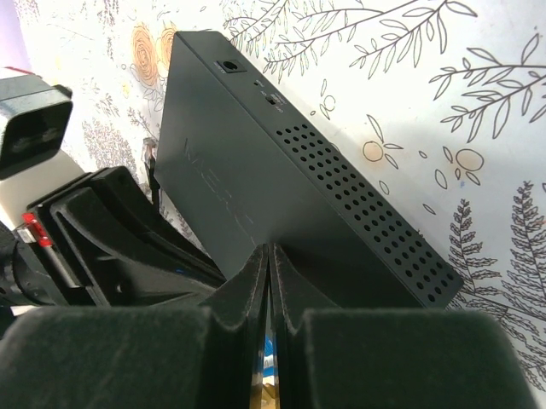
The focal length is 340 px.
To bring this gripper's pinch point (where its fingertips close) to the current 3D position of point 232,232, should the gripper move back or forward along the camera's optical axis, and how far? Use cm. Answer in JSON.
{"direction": "forward", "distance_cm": 1.9}

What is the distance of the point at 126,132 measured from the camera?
297mm

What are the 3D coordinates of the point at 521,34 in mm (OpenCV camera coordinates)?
(63, -44, 84)

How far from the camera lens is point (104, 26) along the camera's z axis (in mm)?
259

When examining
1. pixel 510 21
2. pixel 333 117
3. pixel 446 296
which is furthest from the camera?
pixel 333 117

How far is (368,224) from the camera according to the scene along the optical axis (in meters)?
0.116

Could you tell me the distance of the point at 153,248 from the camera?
0.191 meters

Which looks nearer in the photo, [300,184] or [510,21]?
[510,21]

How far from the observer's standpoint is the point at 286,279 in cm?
9.9

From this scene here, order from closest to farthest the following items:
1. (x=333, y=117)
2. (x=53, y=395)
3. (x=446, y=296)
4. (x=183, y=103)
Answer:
(x=53, y=395) → (x=446, y=296) → (x=333, y=117) → (x=183, y=103)

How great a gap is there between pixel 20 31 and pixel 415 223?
0.581 metres

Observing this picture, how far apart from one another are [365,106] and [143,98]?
0.189m

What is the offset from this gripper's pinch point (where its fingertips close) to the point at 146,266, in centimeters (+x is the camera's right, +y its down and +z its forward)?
(-6.8, 1.2, 3.2)

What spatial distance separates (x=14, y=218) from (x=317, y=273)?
0.152 metres

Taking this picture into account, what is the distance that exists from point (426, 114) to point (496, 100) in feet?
0.065

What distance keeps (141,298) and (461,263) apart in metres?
0.170

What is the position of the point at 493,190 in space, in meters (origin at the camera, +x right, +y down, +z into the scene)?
(0.067, -0.005, 0.101)

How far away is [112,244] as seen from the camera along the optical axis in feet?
0.576

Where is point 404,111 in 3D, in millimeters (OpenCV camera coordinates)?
(44, -33, 112)

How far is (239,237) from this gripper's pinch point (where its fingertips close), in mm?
22

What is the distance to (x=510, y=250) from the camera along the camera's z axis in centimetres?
10.3

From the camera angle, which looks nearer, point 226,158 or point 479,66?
point 479,66

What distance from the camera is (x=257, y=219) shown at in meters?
0.149

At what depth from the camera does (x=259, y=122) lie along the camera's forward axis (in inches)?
5.06

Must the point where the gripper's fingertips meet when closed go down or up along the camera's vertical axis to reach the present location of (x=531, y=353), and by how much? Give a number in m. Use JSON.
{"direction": "down", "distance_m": 0.028}

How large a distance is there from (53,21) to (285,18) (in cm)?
33.4

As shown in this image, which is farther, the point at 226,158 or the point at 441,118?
the point at 226,158
